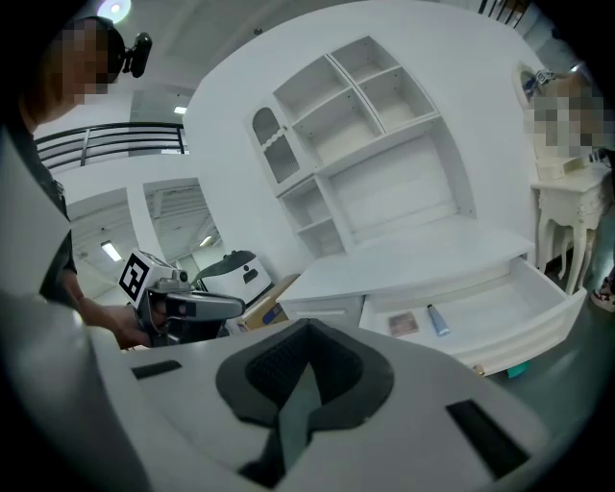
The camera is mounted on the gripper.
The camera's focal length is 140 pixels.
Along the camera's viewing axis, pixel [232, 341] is 2.5 inches out.
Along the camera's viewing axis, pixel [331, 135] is 32.8 inches out.
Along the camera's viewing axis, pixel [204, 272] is 42.3 inches out.
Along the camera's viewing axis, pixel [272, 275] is 61.8 inches out.
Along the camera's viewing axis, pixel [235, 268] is 43.6 inches out.
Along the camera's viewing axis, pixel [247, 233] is 60.6 inches out.
